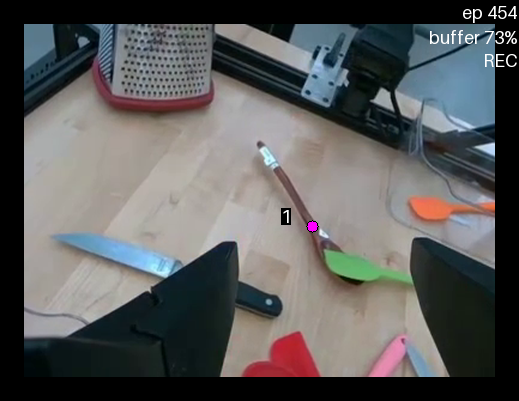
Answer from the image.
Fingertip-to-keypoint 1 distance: 13.8 inches.
